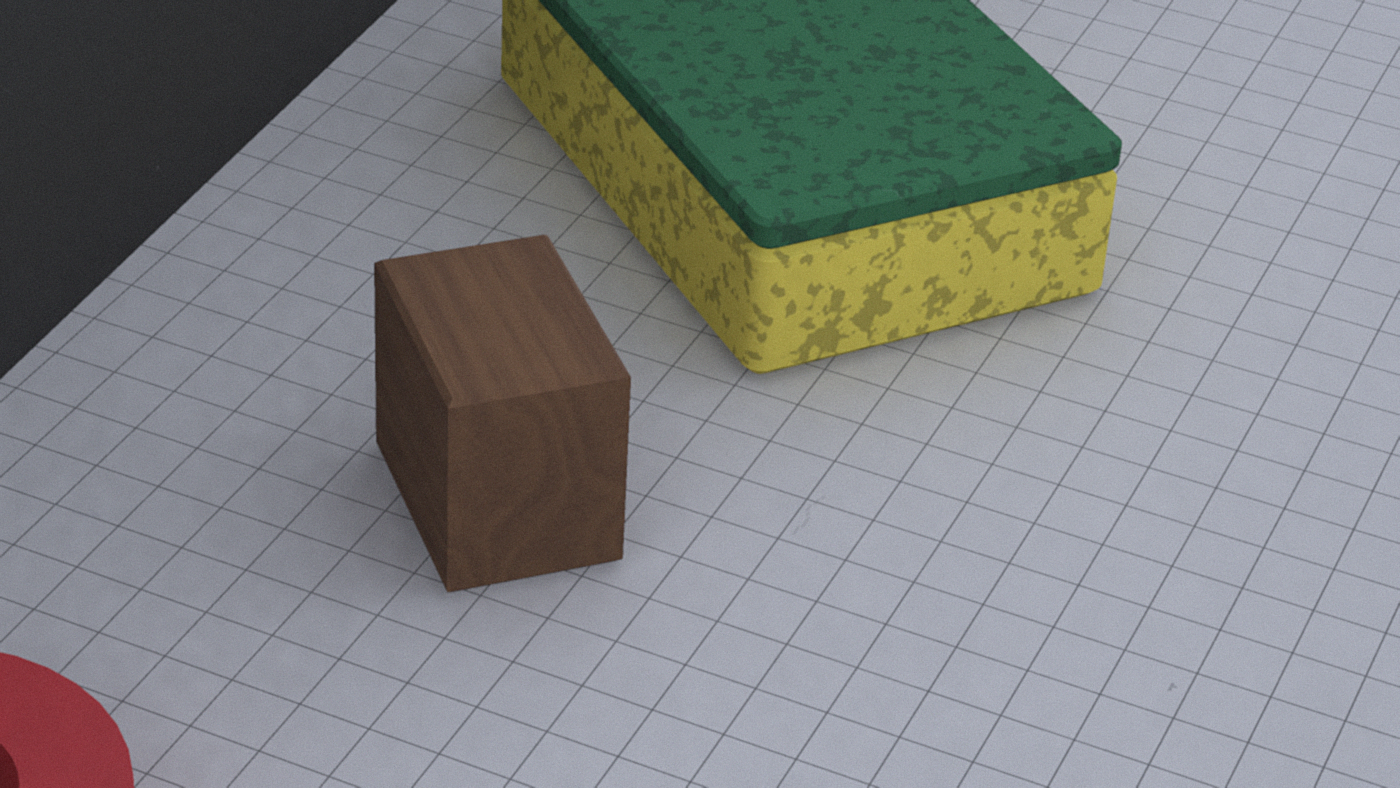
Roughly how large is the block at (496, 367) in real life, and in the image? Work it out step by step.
True size: about 5.4 cm
Edge pixels: (477, 245), (529, 576)
Apparent size = sqrt((529 - 477)^2 + (576 - 245)^2) = 335 px
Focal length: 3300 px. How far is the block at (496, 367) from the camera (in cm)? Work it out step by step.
Depth = focal length * true size / apparent size = 3300 * 5.4 / 335 = 53.2 cm
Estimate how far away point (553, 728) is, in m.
0.49
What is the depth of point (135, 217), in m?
0.58
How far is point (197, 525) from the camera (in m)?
0.53
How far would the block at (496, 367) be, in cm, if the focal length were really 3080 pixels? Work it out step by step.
Depth = focal length * true size / apparent size = 3080 * 5.4 / 335 = 49.6 cm
